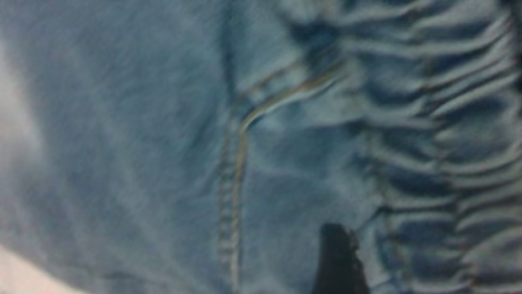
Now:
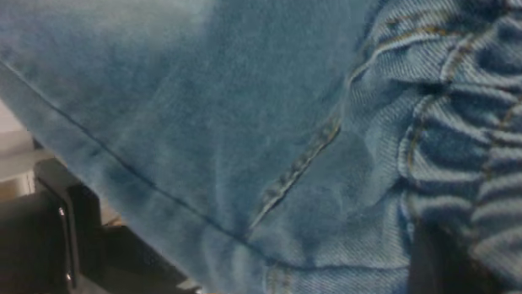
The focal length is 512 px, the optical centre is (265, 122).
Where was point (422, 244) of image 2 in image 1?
on the gripper
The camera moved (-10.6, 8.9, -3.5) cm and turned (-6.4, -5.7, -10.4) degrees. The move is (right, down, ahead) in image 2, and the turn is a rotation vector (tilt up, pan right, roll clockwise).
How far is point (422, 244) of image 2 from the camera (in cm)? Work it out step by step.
Match in image 1: it moves with the camera, so can't triangulate
Depth ≈ 11.1 cm
